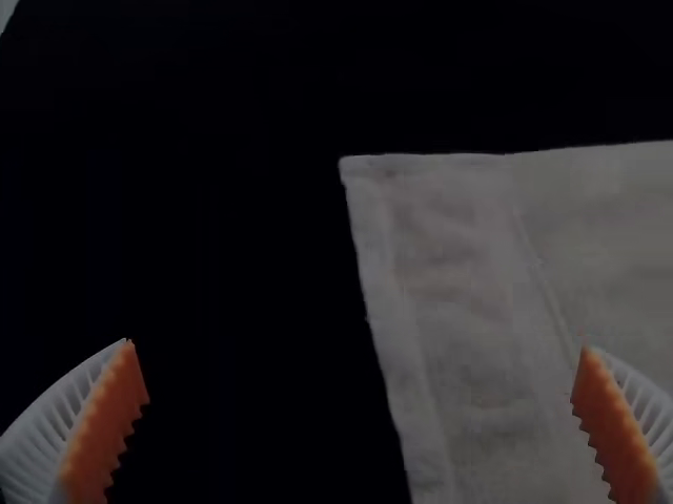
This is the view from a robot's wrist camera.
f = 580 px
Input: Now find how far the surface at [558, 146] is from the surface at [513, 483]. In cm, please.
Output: 20.4 centimeters.
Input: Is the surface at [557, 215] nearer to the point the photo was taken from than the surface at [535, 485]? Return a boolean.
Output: False
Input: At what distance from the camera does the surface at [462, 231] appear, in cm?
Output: 28.3 centimeters.
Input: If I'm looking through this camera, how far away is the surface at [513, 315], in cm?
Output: 25.6 centimeters.
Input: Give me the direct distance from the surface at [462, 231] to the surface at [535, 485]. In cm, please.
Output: 13.0 centimeters.
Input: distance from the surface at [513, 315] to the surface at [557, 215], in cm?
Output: 7.0 centimeters.
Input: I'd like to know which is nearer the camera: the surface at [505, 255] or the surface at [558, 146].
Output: The surface at [505, 255].
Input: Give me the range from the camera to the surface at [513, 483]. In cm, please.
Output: 21.0 centimeters.
